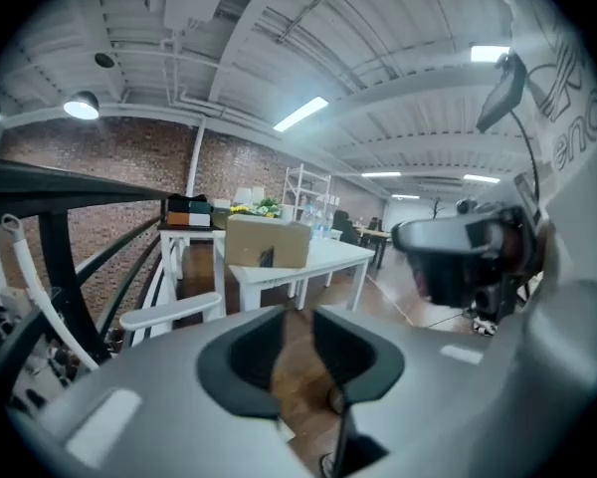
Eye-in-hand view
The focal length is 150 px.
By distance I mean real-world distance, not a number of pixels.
The segment joining the point at [371, 148] and the point at [348, 251] has a length of 3.74 m.
A straight line from the point at [411, 125] to the point at [371, 274] would be 3.02 m long.
As for the point at [360, 155] and the point at [347, 128], the farther away is the point at [360, 155].
The depth of the point at [411, 125] is 2.10 m.
The actual distance between the point at [360, 155] and the point at [347, 128] is close to 0.94 m.
